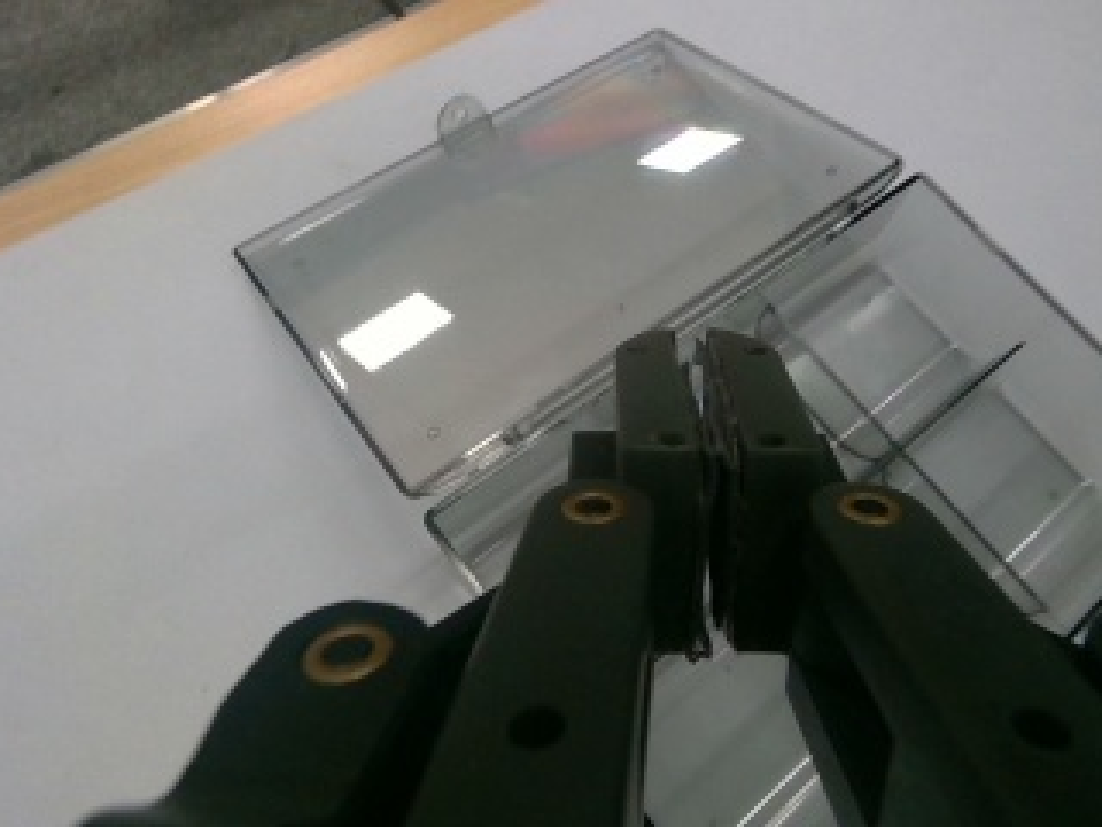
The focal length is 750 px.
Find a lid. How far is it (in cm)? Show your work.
Pixel: (576, 225)
Edges: (329, 382), (755, 84)
Span in the image = sqrt((755 - 329)**2 + (382 - 84)**2) = 520 px
Physical span ~ 19.3 cm
Depth = focal length * physical span / span in the image = 750 * 19.3 / 520 = 27.8 cm
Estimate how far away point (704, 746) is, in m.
0.210
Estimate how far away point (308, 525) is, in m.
0.223
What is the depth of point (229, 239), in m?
0.256
